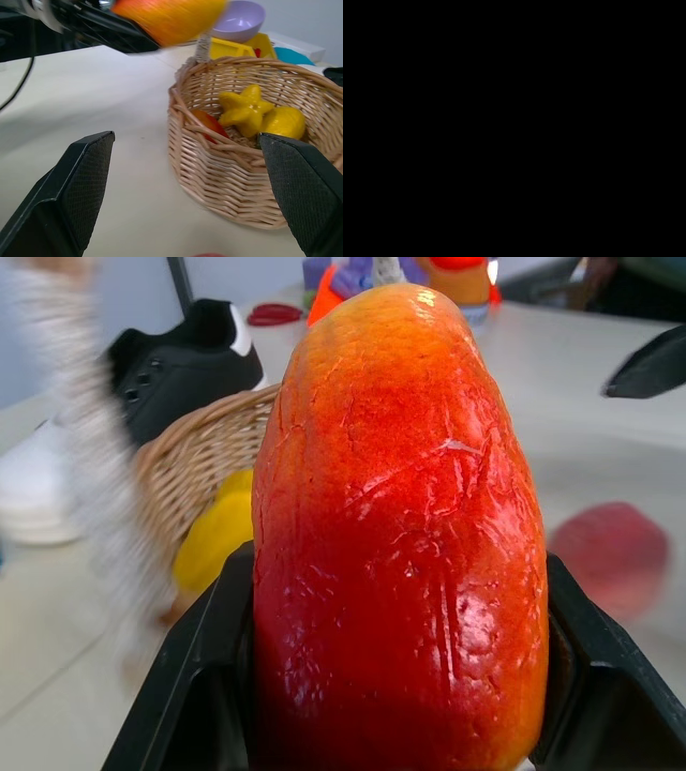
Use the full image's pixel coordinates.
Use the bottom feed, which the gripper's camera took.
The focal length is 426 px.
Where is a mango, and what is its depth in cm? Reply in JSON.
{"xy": [402, 546], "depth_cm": 5.6}
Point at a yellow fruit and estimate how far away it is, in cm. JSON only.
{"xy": [215, 538], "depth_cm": 22.4}
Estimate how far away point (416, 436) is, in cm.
6.0
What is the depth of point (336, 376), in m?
0.067
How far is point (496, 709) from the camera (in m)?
0.054
